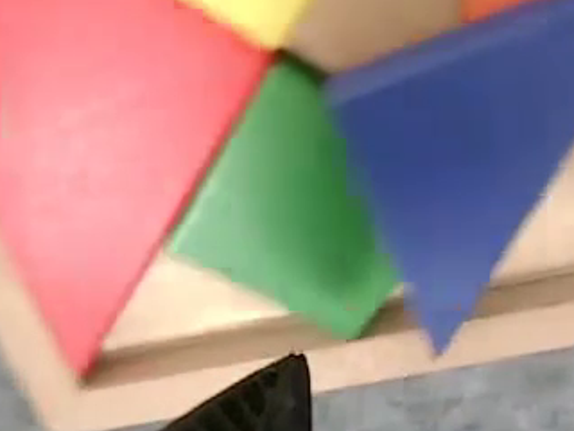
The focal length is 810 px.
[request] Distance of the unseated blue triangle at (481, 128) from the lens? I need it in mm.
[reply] ~105 millimetres
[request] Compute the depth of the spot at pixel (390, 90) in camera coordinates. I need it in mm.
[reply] ~105 millimetres
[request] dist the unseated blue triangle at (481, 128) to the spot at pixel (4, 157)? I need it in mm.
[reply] ~71 millimetres
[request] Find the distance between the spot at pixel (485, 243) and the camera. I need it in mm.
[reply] ~113 millimetres
